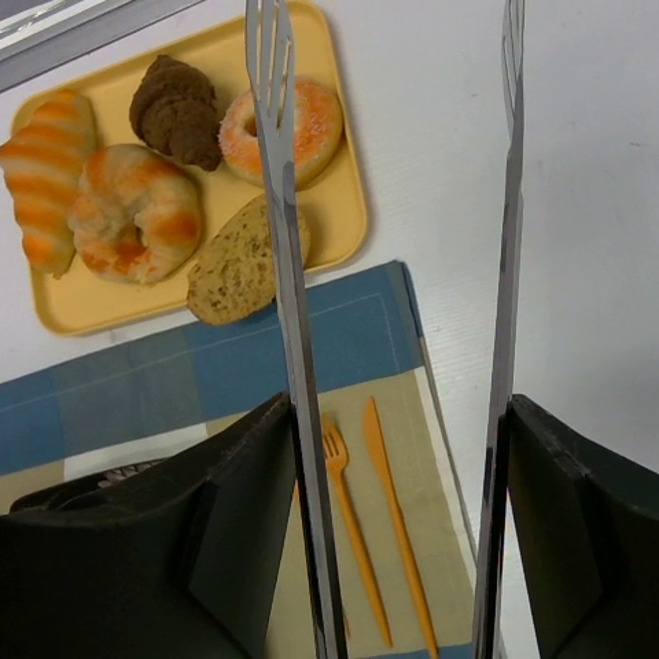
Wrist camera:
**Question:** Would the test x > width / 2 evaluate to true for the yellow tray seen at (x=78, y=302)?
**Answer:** no

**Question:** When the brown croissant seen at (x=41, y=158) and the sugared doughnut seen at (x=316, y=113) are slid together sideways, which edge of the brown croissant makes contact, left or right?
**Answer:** right

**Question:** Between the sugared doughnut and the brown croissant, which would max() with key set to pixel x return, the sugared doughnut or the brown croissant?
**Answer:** the sugared doughnut

